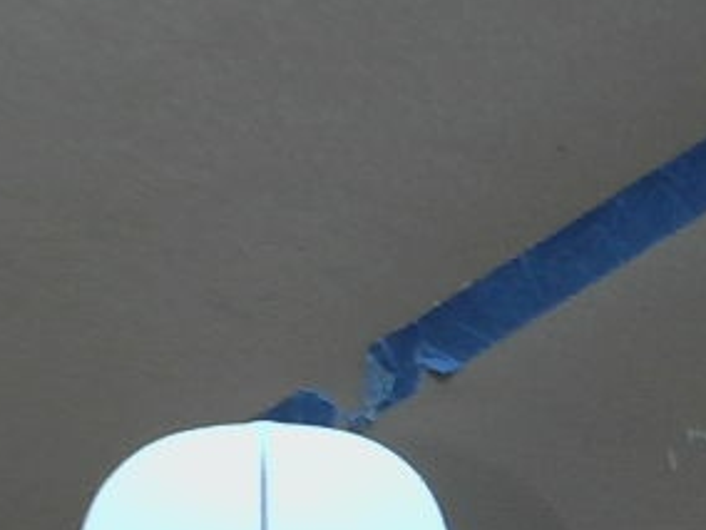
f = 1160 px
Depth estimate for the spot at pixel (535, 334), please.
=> about 19 cm
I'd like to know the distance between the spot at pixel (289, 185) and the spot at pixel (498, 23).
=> about 4 cm
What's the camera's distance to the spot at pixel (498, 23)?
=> about 19 cm
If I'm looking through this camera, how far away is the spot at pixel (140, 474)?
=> about 17 cm
